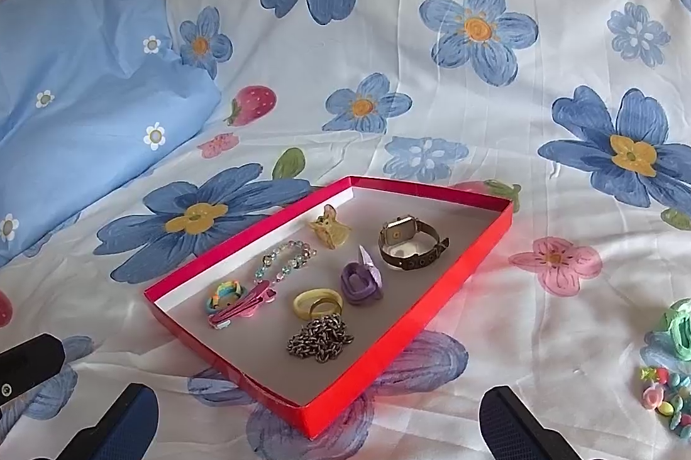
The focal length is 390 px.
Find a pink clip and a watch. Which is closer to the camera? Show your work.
Pink clip: pixel (261, 293), depth ≈ 30.9 cm
Watch: pixel (403, 228), depth ≈ 35.7 cm
Comparison: 30.9 < 35.7
Answer: pink clip
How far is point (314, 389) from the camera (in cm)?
22.7
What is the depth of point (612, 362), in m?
0.188
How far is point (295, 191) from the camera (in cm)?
48.9
